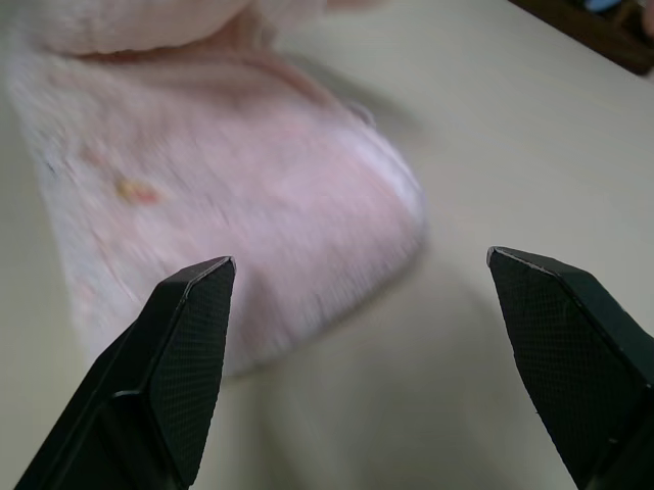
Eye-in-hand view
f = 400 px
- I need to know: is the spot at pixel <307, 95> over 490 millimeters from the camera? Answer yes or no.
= no
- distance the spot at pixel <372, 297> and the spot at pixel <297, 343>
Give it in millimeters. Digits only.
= 31
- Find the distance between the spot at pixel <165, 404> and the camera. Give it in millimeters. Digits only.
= 61
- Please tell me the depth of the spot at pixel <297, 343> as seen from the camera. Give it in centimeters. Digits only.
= 12.9
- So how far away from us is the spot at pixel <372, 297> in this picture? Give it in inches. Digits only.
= 5.5
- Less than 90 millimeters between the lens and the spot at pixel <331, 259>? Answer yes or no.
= no
